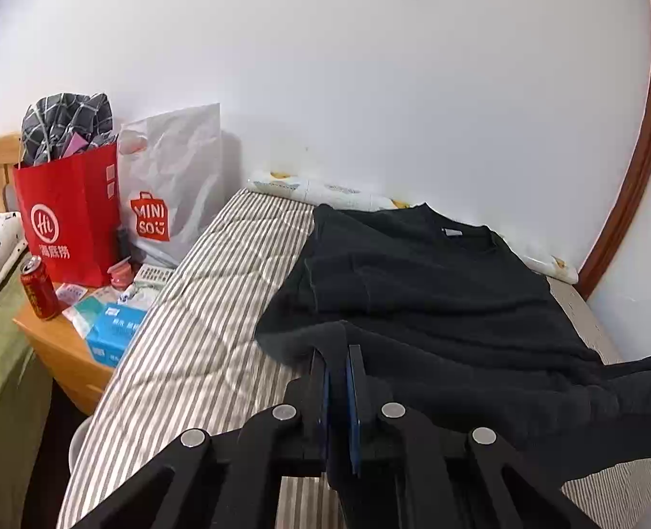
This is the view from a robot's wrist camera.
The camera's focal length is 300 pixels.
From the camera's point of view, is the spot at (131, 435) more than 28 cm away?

No

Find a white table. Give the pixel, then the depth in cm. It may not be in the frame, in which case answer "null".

null

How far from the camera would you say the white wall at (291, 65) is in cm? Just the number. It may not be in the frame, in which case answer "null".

46.0

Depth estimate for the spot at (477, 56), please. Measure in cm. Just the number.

41.6

